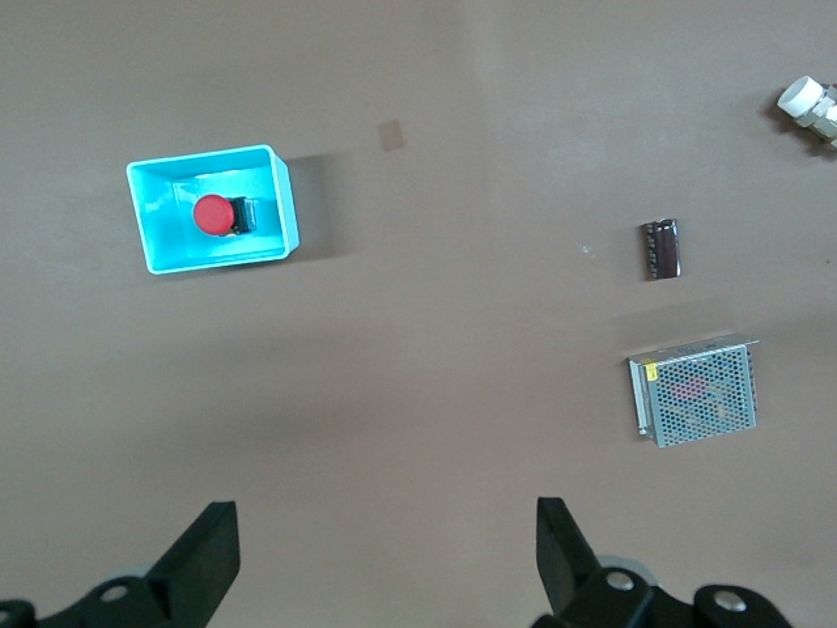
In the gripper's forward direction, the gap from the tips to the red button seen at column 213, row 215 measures 335 mm.
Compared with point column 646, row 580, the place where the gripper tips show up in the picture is higher.
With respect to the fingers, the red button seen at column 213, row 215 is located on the left.
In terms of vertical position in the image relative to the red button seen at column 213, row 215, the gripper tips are further down.
